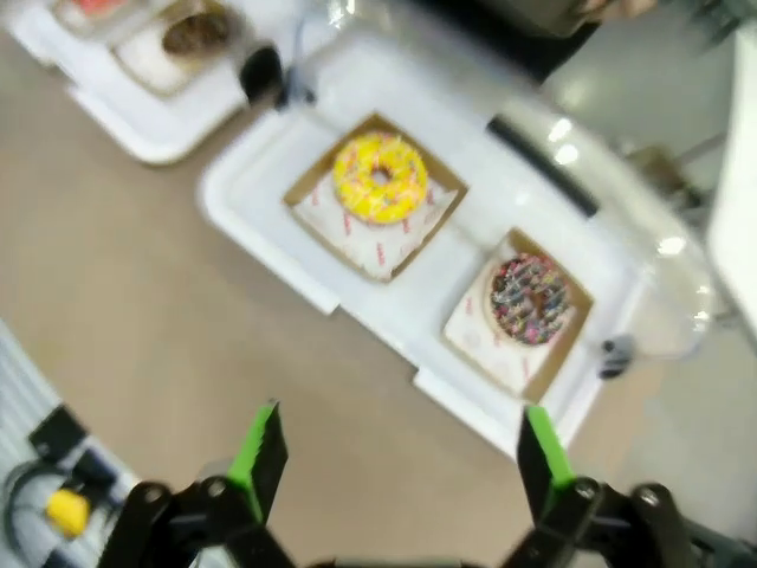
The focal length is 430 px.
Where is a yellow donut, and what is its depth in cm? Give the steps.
Location: (371, 156)
Edges: (334, 177), (427, 177)
Span in pixels = 427 - 334 = 93 px
True span ≈ 9.4 cm
Depth = focal length · true span / span in pixels = 430 · 9.4 / 93 = 43.5 cm
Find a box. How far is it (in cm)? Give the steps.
Location: (451, 184)
Edges: (325, 154), (428, 243)
Span in pixels = √((428 - 325)² + (243 - 154)²) = 136 px
True span ≈ 13.5 cm
Depth = focal length · true span / span in pixels = 430 · 13.5 / 136 = 42.7 cm
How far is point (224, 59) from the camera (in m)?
0.41
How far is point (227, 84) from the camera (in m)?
0.41
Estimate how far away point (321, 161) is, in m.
0.40
